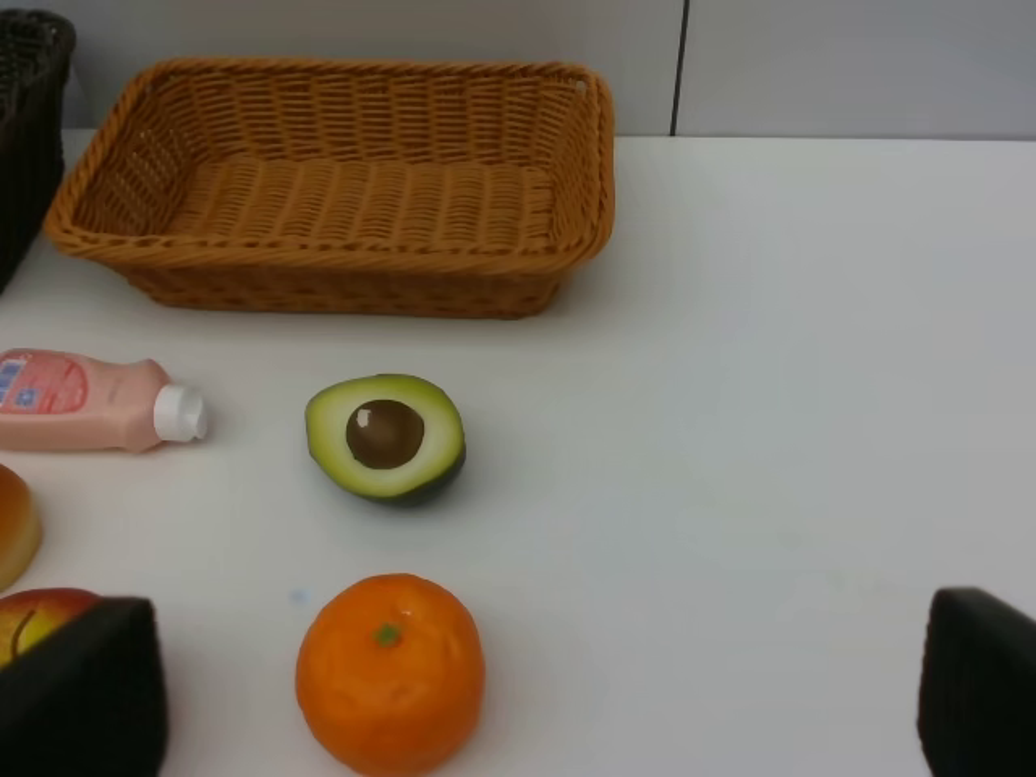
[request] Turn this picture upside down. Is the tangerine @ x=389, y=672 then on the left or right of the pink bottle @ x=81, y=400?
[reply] left
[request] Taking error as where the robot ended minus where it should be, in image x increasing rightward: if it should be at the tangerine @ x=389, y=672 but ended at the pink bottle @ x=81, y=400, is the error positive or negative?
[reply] negative
